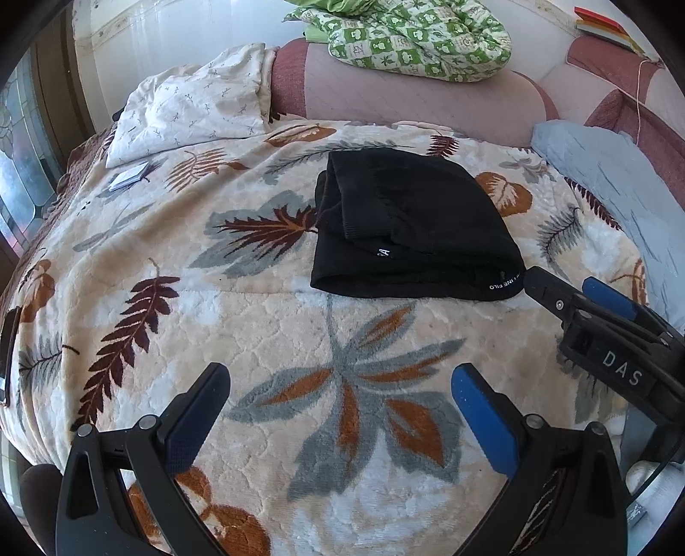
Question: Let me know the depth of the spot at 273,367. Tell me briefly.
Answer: 17.3 centimeters or so.

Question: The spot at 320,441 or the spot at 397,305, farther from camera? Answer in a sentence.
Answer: I'd go with the spot at 397,305.

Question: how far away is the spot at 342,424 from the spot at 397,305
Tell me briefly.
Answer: Approximately 10.2 centimeters.

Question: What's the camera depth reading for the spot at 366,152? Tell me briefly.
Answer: 25.3 centimeters.

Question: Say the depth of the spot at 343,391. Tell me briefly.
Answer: Somewhere near 16.5 centimeters.

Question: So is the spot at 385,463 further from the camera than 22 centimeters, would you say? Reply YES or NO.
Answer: NO.

